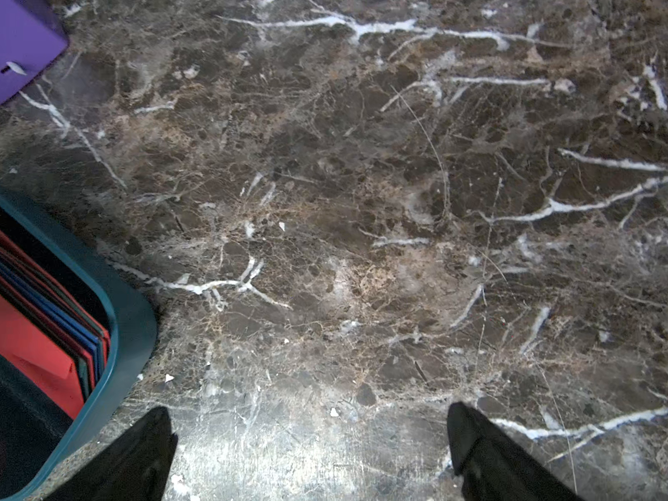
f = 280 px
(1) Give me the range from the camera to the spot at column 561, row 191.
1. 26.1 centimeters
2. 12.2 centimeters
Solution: 1
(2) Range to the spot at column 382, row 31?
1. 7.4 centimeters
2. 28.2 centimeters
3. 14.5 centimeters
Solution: 2
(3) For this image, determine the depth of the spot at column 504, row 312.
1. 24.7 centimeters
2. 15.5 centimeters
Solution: 1
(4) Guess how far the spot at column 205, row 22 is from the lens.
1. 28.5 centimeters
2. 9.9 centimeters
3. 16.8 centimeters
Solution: 1
